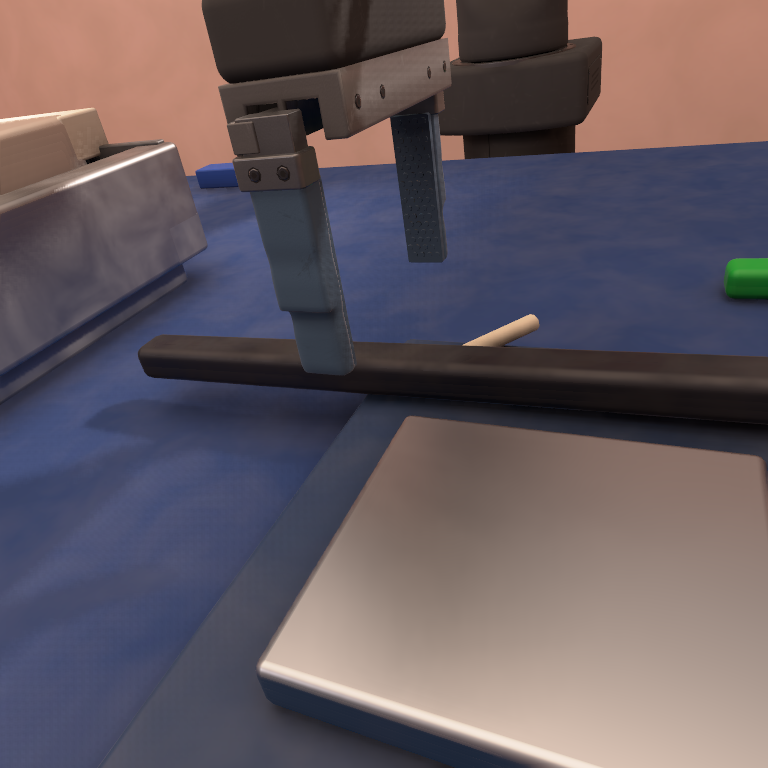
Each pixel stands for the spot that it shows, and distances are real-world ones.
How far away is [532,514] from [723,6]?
1.90 metres

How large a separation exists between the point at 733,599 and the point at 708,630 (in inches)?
0.55

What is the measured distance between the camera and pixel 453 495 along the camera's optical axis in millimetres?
224

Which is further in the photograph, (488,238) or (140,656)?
(488,238)

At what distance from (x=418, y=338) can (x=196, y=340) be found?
149 mm

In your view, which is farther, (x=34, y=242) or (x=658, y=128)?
(x=658, y=128)

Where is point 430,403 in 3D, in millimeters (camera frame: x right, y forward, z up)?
(24, 310, -10)

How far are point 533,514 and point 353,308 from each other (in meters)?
0.30

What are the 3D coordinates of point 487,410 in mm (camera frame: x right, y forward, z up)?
(50, 297, -13)

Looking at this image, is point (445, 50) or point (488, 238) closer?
point (445, 50)

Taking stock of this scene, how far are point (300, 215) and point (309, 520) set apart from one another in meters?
0.12

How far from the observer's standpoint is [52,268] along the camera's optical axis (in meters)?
0.44

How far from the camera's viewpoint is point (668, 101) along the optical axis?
5.716 feet

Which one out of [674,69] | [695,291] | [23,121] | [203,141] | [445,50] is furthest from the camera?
[203,141]

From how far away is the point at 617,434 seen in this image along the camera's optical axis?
268 mm

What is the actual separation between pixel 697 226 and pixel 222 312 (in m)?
0.41

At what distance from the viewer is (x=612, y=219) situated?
56.7 cm

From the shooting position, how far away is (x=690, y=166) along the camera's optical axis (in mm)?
669

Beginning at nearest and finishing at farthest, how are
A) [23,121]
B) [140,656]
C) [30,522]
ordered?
[140,656] → [30,522] → [23,121]

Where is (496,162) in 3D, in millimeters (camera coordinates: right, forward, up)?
(149, 810, 294)

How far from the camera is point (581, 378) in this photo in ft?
0.88

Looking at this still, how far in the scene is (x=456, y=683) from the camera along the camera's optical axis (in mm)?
163

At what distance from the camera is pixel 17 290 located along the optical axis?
416mm
